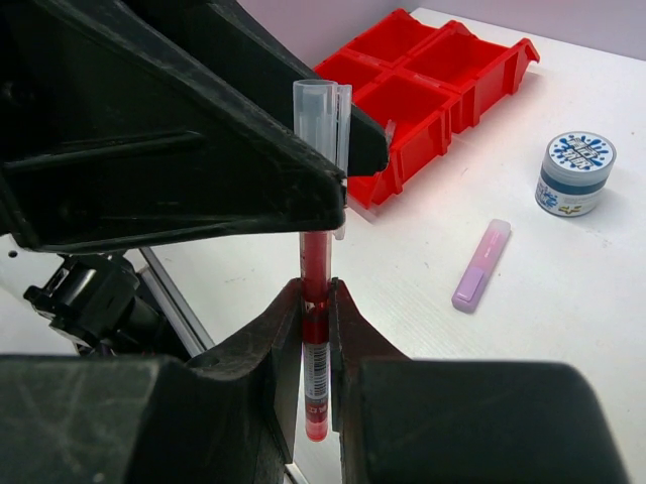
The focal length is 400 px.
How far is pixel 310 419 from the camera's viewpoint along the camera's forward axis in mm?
158

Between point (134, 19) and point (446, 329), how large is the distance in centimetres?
37.9

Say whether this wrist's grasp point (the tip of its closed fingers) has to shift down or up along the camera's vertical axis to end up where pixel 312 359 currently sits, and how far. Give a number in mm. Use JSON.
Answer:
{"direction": "down", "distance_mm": 23}

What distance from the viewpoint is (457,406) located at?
0.102 feet

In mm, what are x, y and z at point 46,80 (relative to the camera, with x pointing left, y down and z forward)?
(66, -37, 91)

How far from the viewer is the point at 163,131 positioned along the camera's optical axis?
89 millimetres

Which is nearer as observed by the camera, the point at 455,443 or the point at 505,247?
the point at 455,443

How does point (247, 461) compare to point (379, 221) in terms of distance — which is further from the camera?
point (379, 221)

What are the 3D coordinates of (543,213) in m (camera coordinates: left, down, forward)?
(-0.243, -0.030, 0.452)

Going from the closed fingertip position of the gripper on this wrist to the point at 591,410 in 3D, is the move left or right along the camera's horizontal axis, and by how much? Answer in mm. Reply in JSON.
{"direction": "right", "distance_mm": 26}

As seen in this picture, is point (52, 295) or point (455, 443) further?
point (52, 295)

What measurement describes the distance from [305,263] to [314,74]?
0.058 metres

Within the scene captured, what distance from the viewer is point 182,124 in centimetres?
8.7

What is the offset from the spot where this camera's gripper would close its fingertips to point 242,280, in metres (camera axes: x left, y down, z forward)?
(0.107, 0.034, 0.353)

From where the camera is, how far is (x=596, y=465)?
0.028 metres

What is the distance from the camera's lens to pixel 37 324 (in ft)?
1.766

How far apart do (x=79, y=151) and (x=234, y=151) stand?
40mm

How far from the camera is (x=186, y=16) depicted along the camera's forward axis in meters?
0.117

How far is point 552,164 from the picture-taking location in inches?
16.13

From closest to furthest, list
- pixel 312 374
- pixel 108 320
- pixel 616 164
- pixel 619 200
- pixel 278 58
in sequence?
pixel 278 58
pixel 312 374
pixel 108 320
pixel 619 200
pixel 616 164

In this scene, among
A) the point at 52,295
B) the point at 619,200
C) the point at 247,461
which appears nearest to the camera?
the point at 247,461

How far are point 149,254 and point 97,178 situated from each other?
514 millimetres

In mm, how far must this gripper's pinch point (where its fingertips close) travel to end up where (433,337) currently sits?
284

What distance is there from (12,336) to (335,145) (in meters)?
0.634

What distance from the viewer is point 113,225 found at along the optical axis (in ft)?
0.341

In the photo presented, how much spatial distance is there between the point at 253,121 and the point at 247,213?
0.069 feet

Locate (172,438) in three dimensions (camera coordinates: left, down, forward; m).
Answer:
(0.016, 0.020, 0.039)
